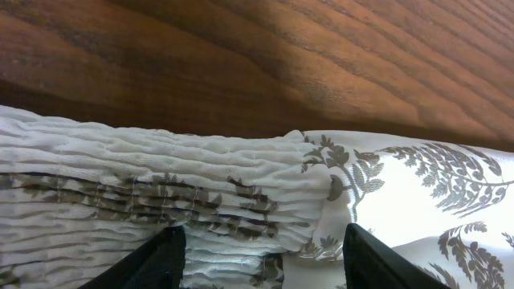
Prompt: how far is the fabric at (265, 197) off the gripper line vertically in the hand cam
(in millimetres) No need to be exact. Just the number. Count up as positive.
Response: 15

Prompt: How far is the fabric at (265, 197) laterally from where the fingertips are (millimetres)? No need to be exact. Just the number. Positive means right.
Response: 3

